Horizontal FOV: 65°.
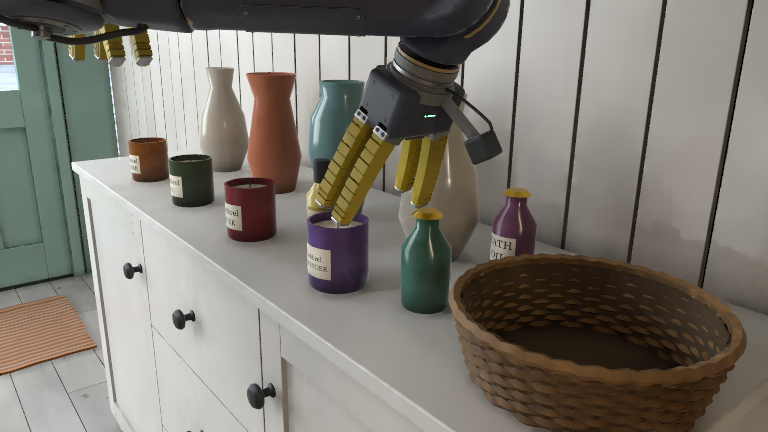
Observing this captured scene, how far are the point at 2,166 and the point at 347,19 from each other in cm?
264.2

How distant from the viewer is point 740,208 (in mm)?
726

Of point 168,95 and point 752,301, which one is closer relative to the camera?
point 752,301

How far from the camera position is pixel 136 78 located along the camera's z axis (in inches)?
97.02

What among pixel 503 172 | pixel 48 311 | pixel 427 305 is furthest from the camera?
pixel 48 311

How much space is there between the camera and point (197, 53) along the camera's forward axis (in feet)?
6.339

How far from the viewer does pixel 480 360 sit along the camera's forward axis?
524 mm

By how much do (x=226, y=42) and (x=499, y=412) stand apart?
1.515m

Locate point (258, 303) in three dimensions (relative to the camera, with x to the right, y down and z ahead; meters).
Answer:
(-0.160, 0.111, 0.762)

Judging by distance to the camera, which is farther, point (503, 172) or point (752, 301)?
point (503, 172)

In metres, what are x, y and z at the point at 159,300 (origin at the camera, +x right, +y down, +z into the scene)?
(-0.432, 0.162, 1.150)

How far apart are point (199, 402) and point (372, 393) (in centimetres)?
57.2

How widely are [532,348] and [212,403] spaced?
0.609 metres

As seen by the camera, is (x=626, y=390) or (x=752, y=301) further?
(x=752, y=301)

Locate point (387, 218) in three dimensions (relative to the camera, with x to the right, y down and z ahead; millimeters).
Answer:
(6, 5, 1084)

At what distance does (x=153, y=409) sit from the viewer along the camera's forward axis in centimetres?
133.0

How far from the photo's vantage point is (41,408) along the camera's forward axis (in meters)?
1.850

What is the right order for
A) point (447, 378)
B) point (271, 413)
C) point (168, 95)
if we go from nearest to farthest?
point (447, 378) < point (271, 413) < point (168, 95)

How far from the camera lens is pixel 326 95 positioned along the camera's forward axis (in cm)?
100.2

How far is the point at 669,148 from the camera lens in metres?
0.782

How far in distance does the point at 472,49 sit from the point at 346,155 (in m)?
0.157

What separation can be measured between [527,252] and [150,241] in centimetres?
71.4

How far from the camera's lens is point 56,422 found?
5.854 feet
